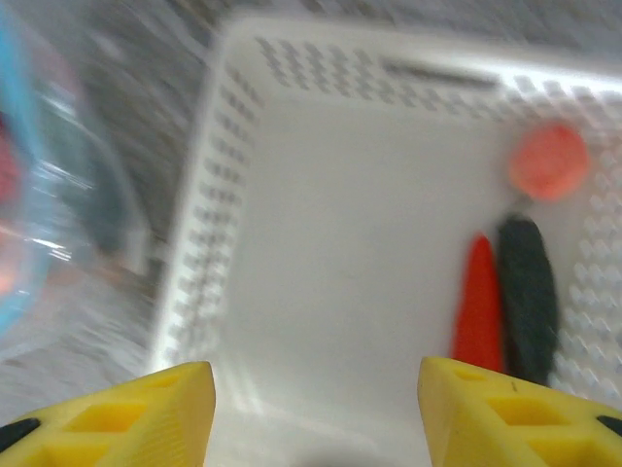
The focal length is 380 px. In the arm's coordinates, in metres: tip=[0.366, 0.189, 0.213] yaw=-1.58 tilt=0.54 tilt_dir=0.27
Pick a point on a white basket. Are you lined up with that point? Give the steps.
White basket: pixel (353, 145)
Going straight down, the gripper lands at: (357, 300)
Offset right in the image ≈ 0.000 m
Offset up in the image ≈ 0.114 m
Image right, in the arm's axes = (cos(yaw), sin(yaw)) = (cos(-1.58), sin(-1.58)) = (-0.009, -1.000)
Image up, in the arm's axes = (-sin(yaw), cos(yaw)) = (1.000, -0.009)
Move = offset right × image right + offset up × image up = 0.000 × (-0.009, -1.000) + 0.114 × (1.000, -0.009) = (0.114, -0.001) m
Target = tip + move = (0.366, 0.189) + (0.114, -0.001) = (0.480, 0.188) m
Length of the move = √(0.114² + (-0.001)²) = 0.114 m
Lined up (within 0.02 m)? 0.114 ≥ 0.02, so no
